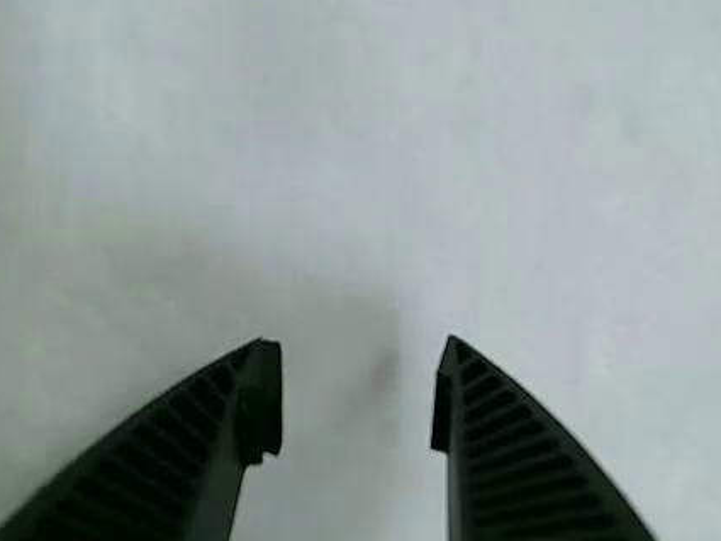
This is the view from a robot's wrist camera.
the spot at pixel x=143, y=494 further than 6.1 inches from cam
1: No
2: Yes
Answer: 1
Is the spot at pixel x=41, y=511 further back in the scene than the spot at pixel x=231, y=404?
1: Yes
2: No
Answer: 2
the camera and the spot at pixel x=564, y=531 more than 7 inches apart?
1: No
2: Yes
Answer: 1
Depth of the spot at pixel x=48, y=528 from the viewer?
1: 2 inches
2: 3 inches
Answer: 2
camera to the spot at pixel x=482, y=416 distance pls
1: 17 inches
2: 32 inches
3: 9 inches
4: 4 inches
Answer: 4
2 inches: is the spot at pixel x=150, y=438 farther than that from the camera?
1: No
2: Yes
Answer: 2
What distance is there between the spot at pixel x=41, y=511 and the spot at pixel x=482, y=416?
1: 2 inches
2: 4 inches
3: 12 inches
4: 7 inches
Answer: 1
